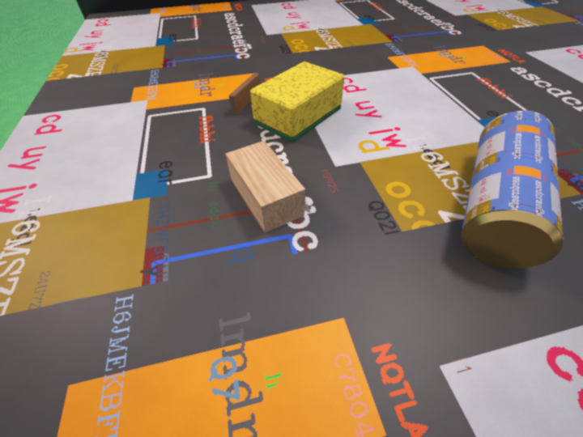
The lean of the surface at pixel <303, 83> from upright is 90°.
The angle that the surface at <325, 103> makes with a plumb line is 0°.
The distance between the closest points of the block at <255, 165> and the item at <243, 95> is 102 mm.
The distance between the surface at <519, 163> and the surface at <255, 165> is 188 mm.
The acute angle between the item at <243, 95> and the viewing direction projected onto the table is 24°.
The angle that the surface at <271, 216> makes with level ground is 90°.
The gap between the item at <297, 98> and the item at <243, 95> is 28 mm.
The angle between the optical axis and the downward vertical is 41°.
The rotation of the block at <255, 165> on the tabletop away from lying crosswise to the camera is 61°.
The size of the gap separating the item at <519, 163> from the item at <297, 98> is 146 mm.
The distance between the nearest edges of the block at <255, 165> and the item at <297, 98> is 45 mm.
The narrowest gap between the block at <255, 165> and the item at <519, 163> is 112 mm.
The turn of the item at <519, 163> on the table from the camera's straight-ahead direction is 28°.
